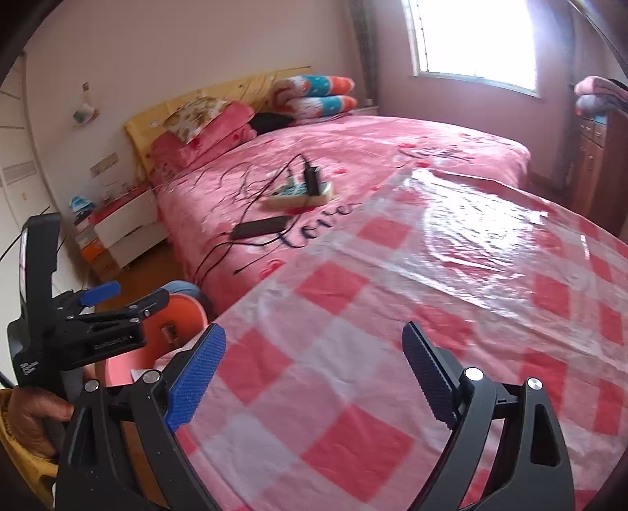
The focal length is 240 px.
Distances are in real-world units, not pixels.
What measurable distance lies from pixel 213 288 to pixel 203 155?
1191 mm

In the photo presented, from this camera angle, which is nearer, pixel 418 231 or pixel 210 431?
pixel 210 431

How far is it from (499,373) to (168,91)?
2298 millimetres

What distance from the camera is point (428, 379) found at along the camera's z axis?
79 millimetres

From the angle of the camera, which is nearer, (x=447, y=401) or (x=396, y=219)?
(x=447, y=401)

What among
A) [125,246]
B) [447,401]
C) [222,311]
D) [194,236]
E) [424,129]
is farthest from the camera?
[125,246]

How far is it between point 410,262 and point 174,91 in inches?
85.15

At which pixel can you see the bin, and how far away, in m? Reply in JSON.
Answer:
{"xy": [185, 315], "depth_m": 0.380}

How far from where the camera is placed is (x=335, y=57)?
6.911ft

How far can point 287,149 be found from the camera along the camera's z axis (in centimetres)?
111.7

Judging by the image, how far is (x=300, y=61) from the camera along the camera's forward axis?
1.916 metres

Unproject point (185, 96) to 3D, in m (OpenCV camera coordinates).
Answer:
(-1.058, -1.329, 1.422)

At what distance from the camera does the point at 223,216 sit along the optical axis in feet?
2.117

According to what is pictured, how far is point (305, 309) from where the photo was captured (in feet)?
0.730

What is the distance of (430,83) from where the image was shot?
6.129 ft

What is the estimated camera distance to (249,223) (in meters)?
0.581

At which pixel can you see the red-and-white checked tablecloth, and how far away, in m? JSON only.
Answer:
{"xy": [393, 315], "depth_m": 0.201}

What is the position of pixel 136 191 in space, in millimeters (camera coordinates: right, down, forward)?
(-1307, -506, 1358)

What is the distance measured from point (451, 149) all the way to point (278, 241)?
0.827m
